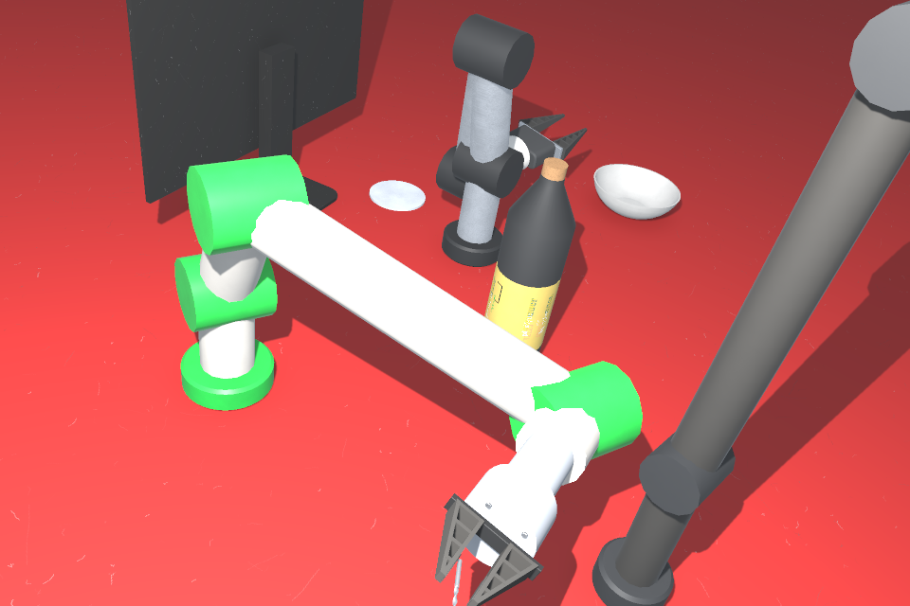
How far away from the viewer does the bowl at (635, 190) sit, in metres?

1.584

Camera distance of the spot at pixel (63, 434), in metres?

0.902

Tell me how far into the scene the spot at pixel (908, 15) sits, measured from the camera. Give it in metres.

0.456

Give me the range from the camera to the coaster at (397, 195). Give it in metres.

1.441

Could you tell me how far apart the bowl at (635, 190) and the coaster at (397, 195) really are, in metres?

0.493

